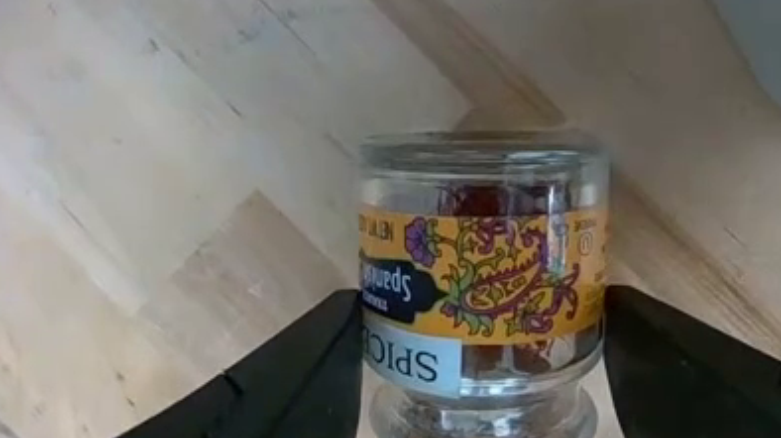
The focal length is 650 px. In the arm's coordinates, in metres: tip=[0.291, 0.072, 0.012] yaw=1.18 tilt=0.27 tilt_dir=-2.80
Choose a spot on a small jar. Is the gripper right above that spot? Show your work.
Small jar: at (484, 201)
Where the gripper would land: (495, 321)
Error right in the image ≈ 0.000 m
Error up in the image ≈ 0.024 m
Image right, in the arm's axes = (cos(yaw), sin(yaw)) = (cos(1.18), sin(1.18)) = (0.381, 0.925)
Image up, in the arm's axes = (-sin(yaw), cos(yaw)) = (-0.925, 0.381)
Move = error right × image right + error up × image up = 0.000 × (0.381, 0.925) + 0.024 × (-0.925, 0.381) = (-0.022, 0.009) m
New position = tip + move = (0.291, 0.072) + (-0.022, 0.009) = (0.269, 0.081) m
Distance to move = √((-0.022)² + 0.009²) = 0.024 m
Lined up (within 0.02 m)? 0.024 ≥ 0.02, so no
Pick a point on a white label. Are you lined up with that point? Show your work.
White label: at (413, 357)
Where the gripper would land: (495, 321)
Error right in the image ≈ -0.010 m
Error up in the image ≈ 0.000 m
Image right, in the arm's axes = (cos(yaw), sin(yaw)) = (cos(1.18), sin(1.18)) = (0.381, 0.925)
Image up, in the arm's axes = (-sin(yaw), cos(yaw)) = (-0.925, 0.381)
Move = error right × image right + error up × image up = -0.010 × (0.381, 0.925) + 0.000 × (-0.925, 0.381) = (-0.004, -0.009) m
New position = tip + move = (0.291, 0.072) + (-0.004, -0.009) = (0.287, 0.063) m
Distance to move = √((-0.004)² + (-0.009)²) = 0.010 m
Lined up (within 0.02 m)? 0.010 < 0.02, so yes
